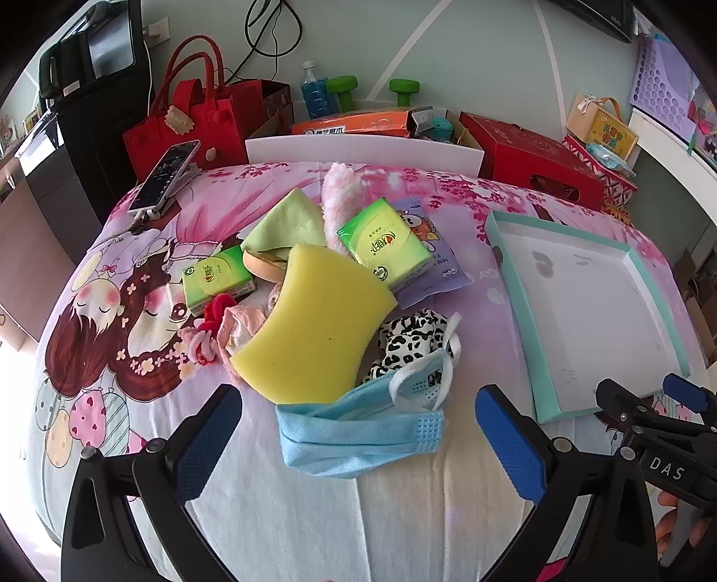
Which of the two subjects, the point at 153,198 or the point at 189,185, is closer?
the point at 153,198

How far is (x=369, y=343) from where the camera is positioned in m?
0.18

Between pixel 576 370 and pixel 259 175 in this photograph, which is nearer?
pixel 576 370

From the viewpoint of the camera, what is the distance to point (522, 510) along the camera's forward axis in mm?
129

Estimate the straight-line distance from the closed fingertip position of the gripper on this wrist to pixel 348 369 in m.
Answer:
0.03

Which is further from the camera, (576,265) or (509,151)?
(509,151)

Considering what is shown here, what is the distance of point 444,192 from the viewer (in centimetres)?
33.9

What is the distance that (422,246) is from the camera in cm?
18.6

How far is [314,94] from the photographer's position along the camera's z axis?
0.50 meters

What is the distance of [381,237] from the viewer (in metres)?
0.20

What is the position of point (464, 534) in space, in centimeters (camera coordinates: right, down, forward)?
(6.9, 14.7, 12.4)

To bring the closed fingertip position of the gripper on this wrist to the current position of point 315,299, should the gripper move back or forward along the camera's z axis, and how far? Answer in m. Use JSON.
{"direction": "forward", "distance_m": 0.025}

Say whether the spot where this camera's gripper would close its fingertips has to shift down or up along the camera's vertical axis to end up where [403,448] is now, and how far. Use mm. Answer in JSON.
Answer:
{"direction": "down", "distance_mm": 28}

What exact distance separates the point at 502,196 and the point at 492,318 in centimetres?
23.9

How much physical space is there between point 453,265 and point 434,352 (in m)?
0.10

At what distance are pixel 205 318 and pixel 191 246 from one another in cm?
13.0

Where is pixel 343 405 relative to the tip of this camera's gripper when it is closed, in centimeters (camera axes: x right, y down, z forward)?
(-0.6, 1.0, -1.0)

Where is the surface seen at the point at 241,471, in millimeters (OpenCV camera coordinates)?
(-76, 108, 147)

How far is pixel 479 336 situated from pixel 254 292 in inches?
7.74

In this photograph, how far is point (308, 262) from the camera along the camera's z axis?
0.522 ft

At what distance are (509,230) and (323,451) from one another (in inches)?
12.28

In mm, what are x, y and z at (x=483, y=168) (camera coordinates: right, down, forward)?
(254, -282, 462)

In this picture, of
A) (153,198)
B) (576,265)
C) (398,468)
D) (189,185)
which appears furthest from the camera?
(189,185)

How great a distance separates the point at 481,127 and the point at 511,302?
18.11 inches

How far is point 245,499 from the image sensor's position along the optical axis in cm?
13.6

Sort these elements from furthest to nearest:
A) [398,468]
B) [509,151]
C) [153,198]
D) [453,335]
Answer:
[509,151] → [153,198] → [453,335] → [398,468]

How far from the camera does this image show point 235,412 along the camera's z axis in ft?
0.32
